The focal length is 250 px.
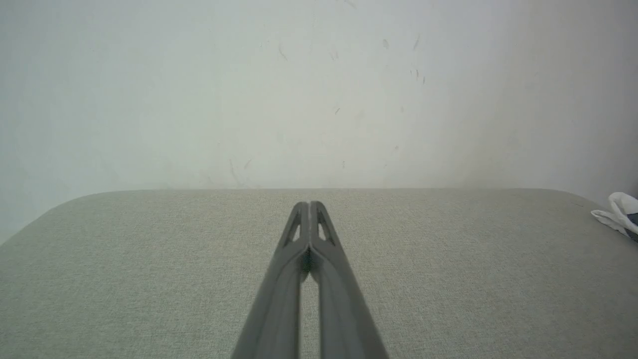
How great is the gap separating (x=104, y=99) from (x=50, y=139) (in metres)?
0.157

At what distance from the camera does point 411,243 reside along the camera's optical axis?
0.297m

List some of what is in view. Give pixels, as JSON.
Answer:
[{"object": "garment", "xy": [618, 212]}]

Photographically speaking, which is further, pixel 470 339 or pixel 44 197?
pixel 44 197

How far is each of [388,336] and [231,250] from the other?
0.606 ft

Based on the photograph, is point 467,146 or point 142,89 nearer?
point 142,89

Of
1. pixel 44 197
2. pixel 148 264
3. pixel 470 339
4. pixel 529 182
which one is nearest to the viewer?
pixel 470 339

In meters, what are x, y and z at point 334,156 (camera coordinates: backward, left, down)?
(-0.570, -0.038, -0.040)

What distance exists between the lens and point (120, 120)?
47.3 centimetres

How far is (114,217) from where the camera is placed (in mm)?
340

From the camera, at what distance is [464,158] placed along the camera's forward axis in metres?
0.623

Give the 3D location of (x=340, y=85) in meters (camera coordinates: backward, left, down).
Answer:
(-0.496, -0.046, -0.180)

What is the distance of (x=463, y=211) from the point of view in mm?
370

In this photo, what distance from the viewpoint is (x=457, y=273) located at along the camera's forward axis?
0.841ft

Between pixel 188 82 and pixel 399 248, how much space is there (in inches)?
18.21

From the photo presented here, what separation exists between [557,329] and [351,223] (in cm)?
22.6

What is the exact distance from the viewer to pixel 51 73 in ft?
1.372

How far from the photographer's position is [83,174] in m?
0.512
